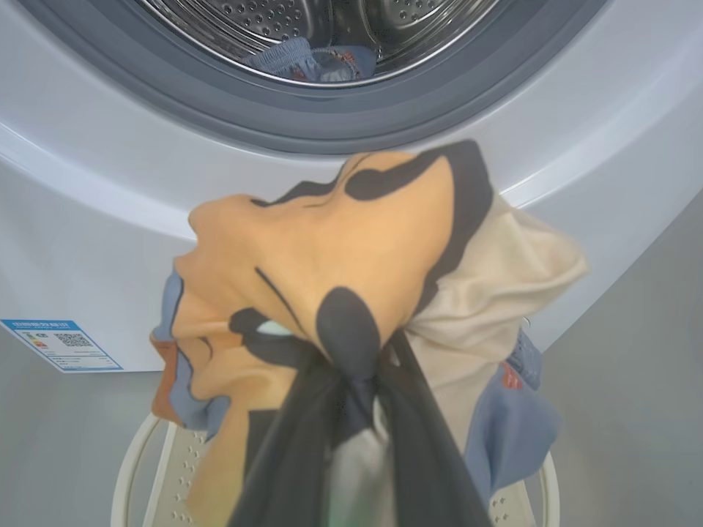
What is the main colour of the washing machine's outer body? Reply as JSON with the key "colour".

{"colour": "white"}

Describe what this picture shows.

A dark gripper holds a bundle of orange, cream and blue fabric in front of an open white washing machine, with a pale basket below.

Work out how far the energy label at column 61, row 345 is from the spot at column 592, row 456. No need to be exact.

54 centimeters.

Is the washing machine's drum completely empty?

No, there is still some blue patterned fabric inside it.

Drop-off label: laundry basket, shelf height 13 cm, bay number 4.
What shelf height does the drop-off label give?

13 cm

